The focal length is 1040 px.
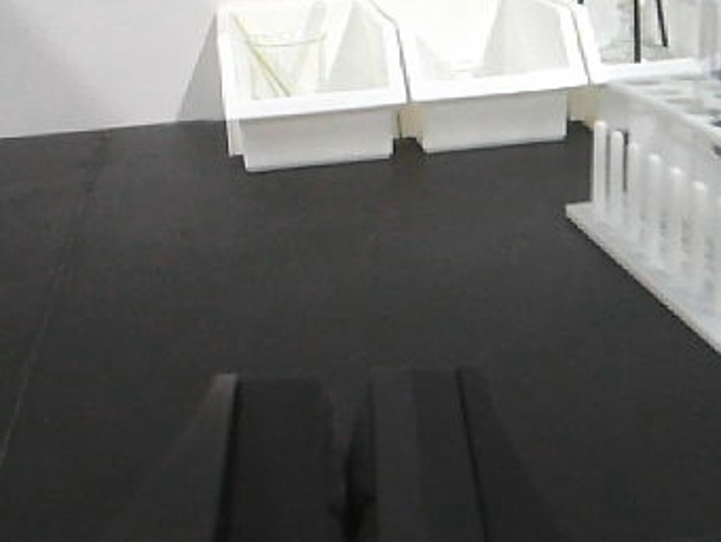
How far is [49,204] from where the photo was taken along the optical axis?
0.857 m

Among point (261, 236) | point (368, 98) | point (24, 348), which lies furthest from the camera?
point (368, 98)

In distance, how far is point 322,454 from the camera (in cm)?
10.5

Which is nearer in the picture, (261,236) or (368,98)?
(261,236)

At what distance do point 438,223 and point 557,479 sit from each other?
1.053 ft

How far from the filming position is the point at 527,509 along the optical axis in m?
0.095

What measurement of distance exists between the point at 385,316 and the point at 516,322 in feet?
0.251

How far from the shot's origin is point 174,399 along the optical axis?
21.55 inches

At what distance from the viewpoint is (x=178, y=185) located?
0.879 meters

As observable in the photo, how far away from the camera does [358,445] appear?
10.6 centimetres

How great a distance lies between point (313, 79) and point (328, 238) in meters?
0.295

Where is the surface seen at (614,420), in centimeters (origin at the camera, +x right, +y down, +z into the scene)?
(12.0, 7.0, 50.4)

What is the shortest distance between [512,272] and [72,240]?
0.329 meters

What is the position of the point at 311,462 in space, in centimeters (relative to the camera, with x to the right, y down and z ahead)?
(-0.5, 1.9, 10.4)

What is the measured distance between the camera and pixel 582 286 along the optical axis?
640mm

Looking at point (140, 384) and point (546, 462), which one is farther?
point (140, 384)

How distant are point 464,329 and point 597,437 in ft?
0.414

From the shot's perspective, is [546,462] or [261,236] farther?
[261,236]

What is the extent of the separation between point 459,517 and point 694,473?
15.69 inches

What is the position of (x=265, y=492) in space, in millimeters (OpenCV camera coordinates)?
(-9, 21, 100)

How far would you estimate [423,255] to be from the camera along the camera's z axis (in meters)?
0.704

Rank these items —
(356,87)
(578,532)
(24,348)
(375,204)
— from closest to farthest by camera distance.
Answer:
(578,532)
(24,348)
(375,204)
(356,87)

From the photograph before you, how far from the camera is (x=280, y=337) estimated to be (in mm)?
605
